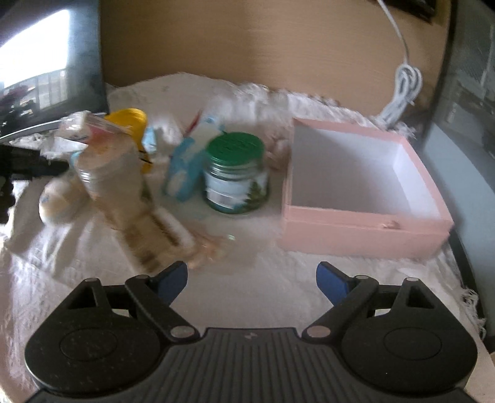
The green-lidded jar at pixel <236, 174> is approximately 70 millimetres in width.
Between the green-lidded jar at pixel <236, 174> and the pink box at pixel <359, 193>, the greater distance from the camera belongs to the pink box.
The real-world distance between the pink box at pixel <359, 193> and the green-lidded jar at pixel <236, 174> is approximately 191 millimetres.
